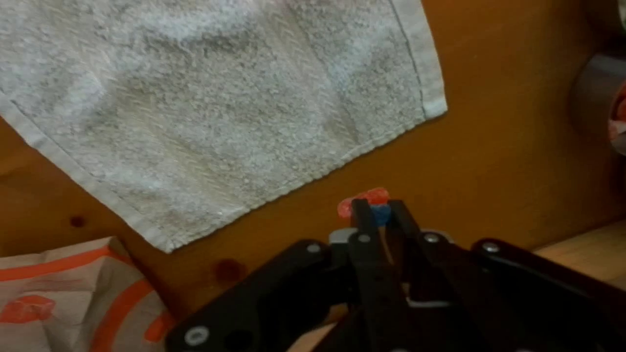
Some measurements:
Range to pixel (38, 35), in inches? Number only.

7.3

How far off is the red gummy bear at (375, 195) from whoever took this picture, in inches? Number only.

7.2

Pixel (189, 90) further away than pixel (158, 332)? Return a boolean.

False

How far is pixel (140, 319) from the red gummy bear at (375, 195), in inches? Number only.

7.3

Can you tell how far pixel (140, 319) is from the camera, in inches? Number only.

9.6

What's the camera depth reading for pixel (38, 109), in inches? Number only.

8.0

